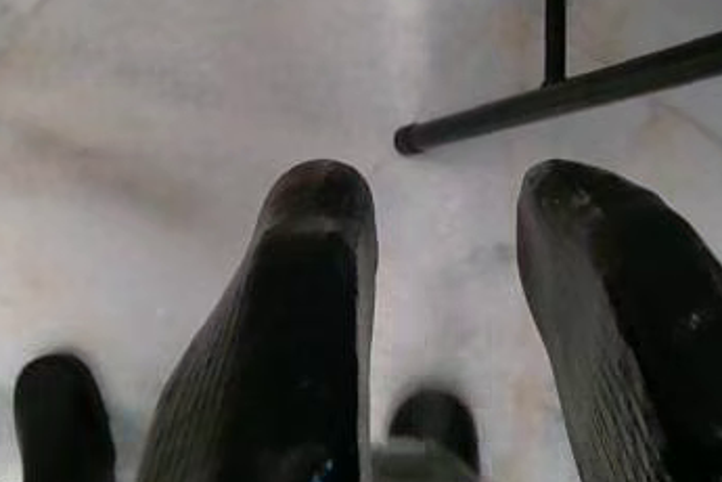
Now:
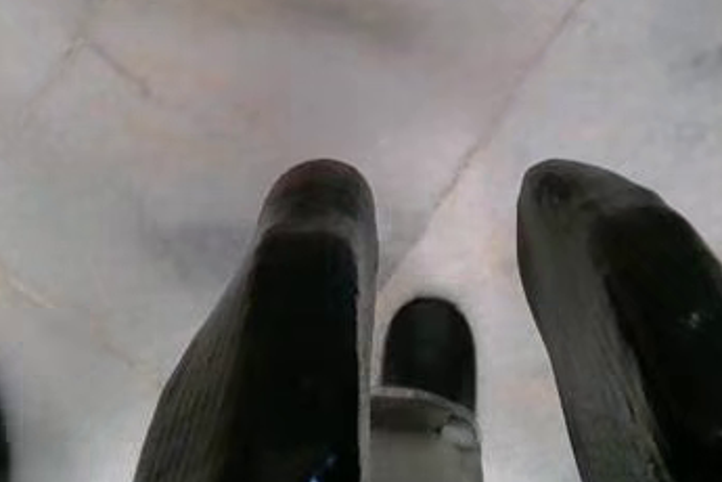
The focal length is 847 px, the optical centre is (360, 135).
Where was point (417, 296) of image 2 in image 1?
hidden
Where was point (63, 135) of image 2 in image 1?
out of view
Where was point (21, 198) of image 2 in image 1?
out of view
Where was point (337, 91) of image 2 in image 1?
[122, 263]
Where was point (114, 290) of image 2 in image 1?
out of view
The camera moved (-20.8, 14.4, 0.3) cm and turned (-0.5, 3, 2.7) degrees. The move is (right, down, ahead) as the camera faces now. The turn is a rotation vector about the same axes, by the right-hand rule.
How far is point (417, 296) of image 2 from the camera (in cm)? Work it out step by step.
Match in image 1: hidden, so can't triangulate
Estimated depth ≈ 65.2 cm
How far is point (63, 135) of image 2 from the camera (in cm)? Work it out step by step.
Match in image 1: out of view, so can't triangulate
Estimated depth ≈ 68.5 cm
